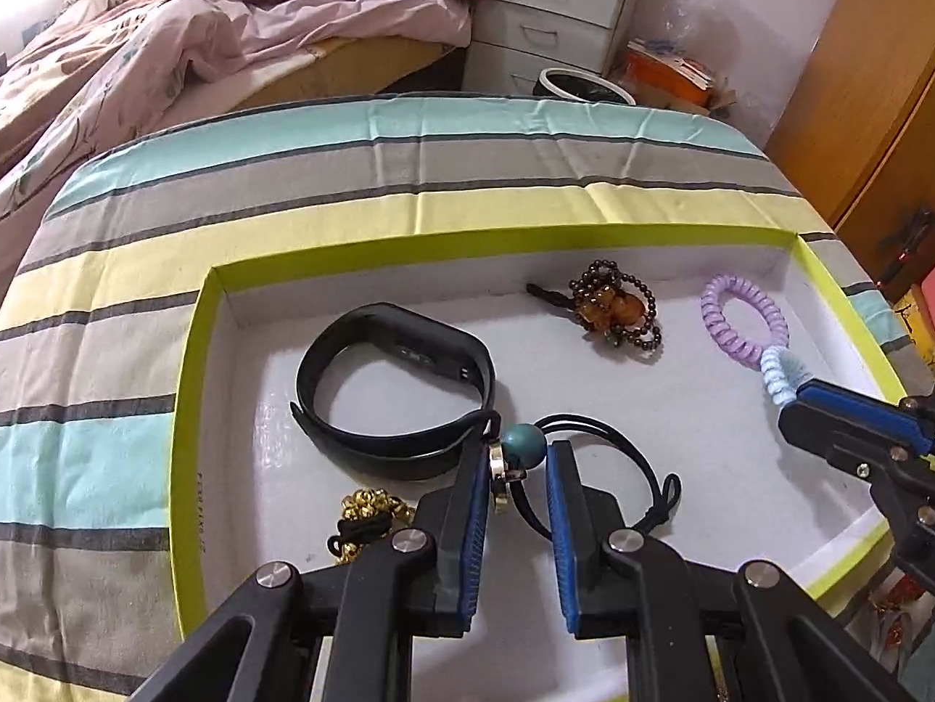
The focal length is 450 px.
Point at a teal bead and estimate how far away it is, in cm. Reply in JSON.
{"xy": [523, 445], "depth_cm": 12.1}
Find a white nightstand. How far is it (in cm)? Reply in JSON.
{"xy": [555, 12], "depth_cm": 92.3}
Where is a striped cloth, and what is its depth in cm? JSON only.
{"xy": [249, 199], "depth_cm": 19.2}
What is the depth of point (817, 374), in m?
0.193
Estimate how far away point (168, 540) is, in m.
0.098
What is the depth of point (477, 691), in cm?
9.6
